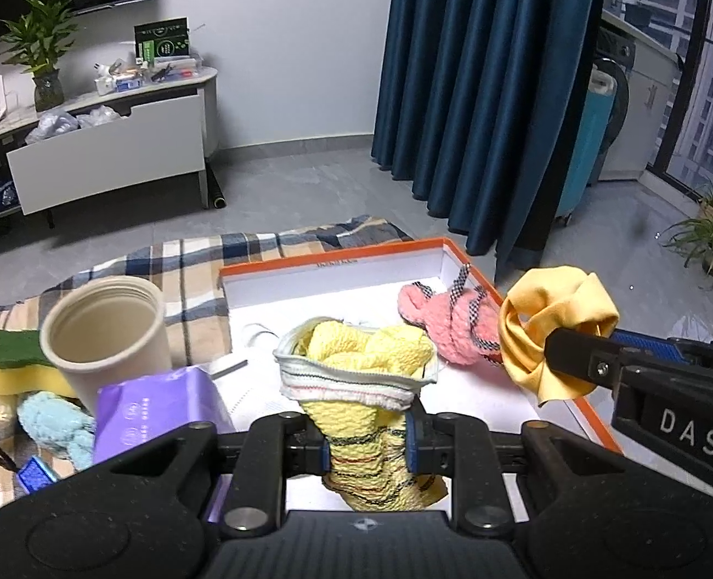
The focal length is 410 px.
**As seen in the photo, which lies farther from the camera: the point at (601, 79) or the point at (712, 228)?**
The point at (712, 228)

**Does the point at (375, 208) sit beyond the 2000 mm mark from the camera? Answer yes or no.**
No

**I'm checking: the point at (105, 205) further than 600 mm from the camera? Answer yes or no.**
Yes

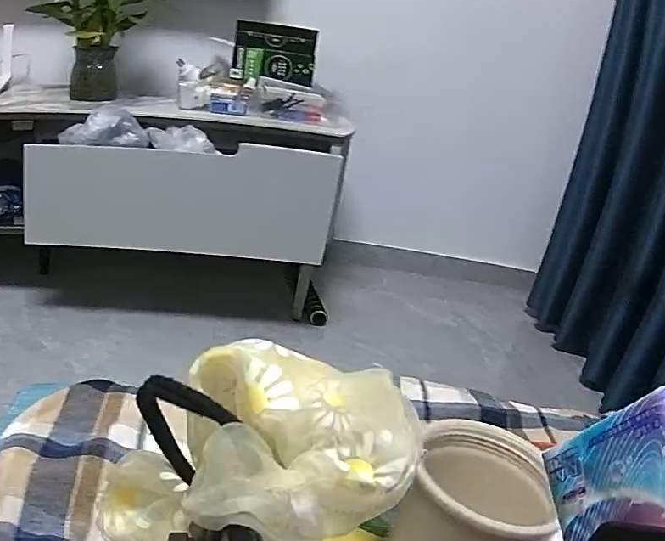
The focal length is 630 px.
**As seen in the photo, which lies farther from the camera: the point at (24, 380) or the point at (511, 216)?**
The point at (511, 216)

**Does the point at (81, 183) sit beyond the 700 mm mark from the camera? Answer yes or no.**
Yes

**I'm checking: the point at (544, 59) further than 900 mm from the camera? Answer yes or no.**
Yes

